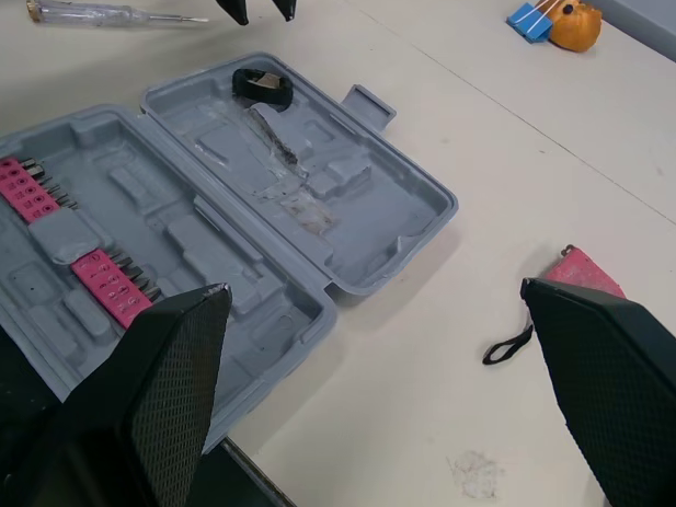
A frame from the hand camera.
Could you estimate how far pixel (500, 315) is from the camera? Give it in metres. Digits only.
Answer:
0.274
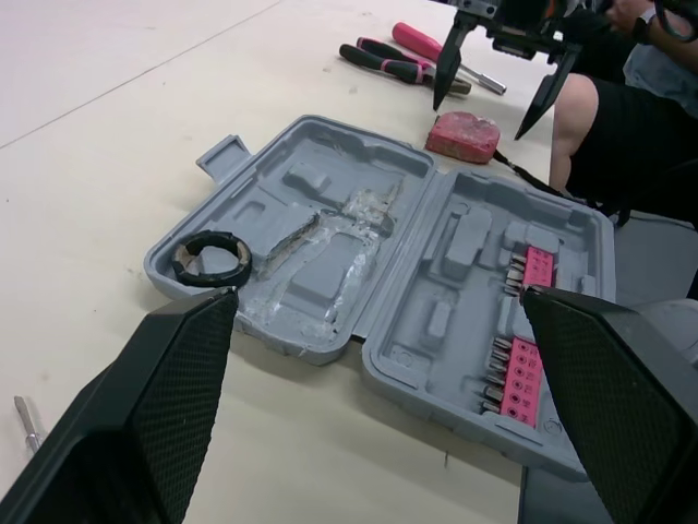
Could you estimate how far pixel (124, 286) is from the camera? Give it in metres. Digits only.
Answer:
0.236
